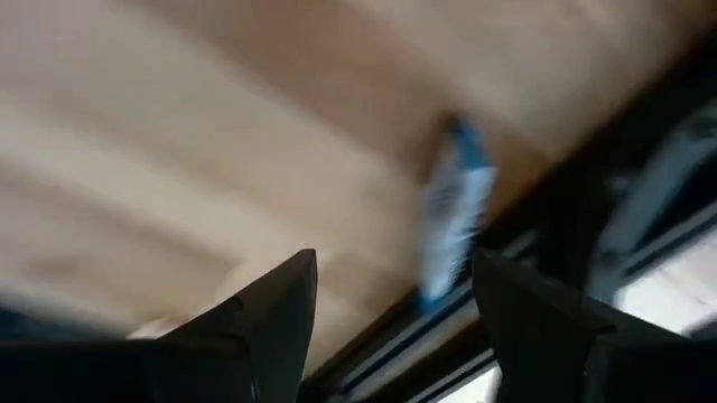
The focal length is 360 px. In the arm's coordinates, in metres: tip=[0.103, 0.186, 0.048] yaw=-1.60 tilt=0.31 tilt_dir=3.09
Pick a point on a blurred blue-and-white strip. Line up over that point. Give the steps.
Blurred blue-and-white strip: pixel (455, 213)
Where the gripper would land: (392, 161)
Offset right in the picture: about 0.024 m
Offset up in the picture: about -0.009 m
Picture right, in the arm's axes = (cos(yaw), sin(yaw)) = (cos(-1.60), sin(-1.60)) = (-0.029, -1.000)
Picture up, in the arm's axes = (-sin(yaw), cos(yaw)) = (1.000, -0.029)
Move = offset right * picture right + offset up * picture up = 0.024 * (-0.029, -1.000) + (-0.009) * (1.000, -0.029) = (-0.010, -0.024) m
Target = tip + move = (0.103, 0.186) + (-0.010, -0.024) = (0.093, 0.162) m
Length of the move = sqrt((-0.010)^2 + (-0.024)^2) = 0.026 m
Lined up before the move (within 0.02 m)? 0.026 >= 0.02, so no
